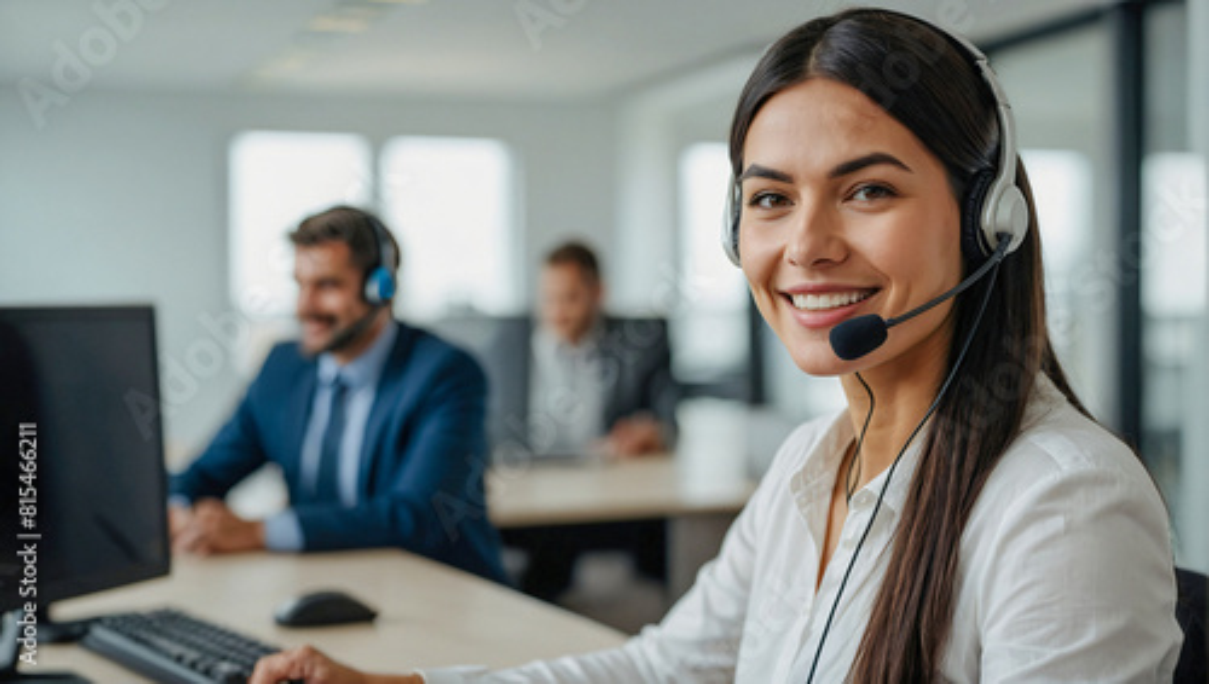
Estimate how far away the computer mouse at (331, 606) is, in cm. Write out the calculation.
Endpoints: (273, 616), (375, 610)
Actual size ≈ 14.0 cm
Apparent size = √((375 - 273)² + (616 - 610)²) = 102 px
Focal length ≈ 1260 px
Depth = focal length × actual size / apparent size = 1260 × 14.0 / 102 = 172.9 cm
